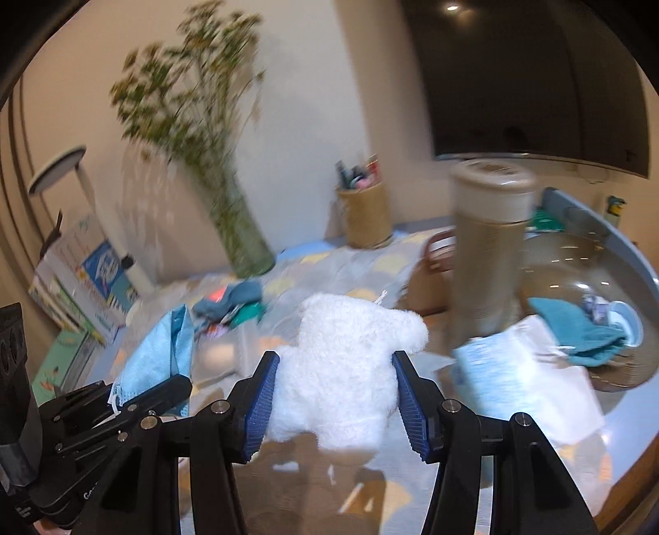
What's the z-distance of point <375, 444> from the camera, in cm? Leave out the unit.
9.3
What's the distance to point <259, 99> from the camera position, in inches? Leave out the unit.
13.7
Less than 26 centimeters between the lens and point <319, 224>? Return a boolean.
false
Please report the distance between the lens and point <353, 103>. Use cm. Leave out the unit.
36.3
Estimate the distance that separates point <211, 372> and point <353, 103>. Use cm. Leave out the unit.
48.8
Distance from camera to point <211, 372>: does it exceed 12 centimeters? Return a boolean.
true
